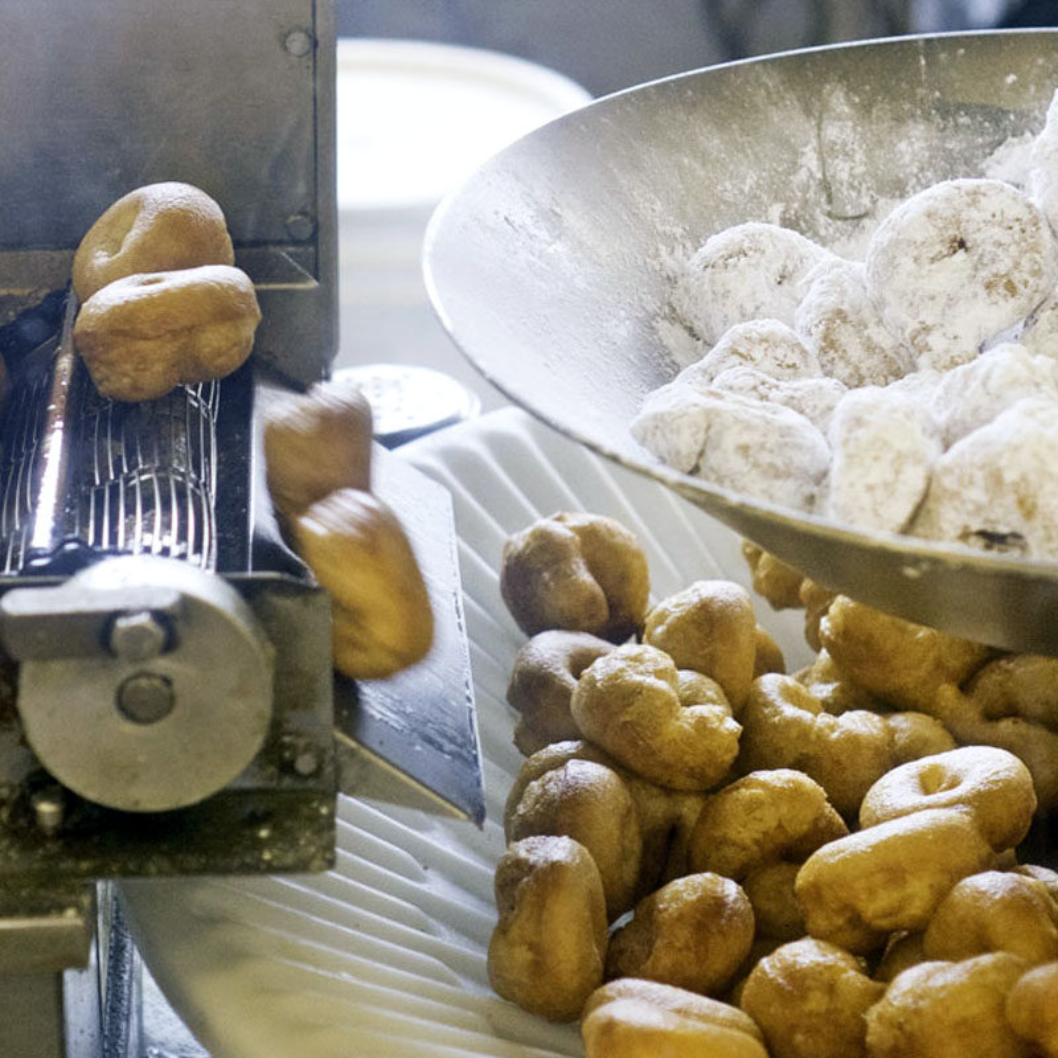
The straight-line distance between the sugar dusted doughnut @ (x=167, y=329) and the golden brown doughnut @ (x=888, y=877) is 12.8 inches.
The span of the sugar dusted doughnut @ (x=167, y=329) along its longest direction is 2.6 inches.
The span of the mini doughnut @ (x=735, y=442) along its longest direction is 2.5 inches.
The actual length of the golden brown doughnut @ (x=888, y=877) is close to 2.7 inches.
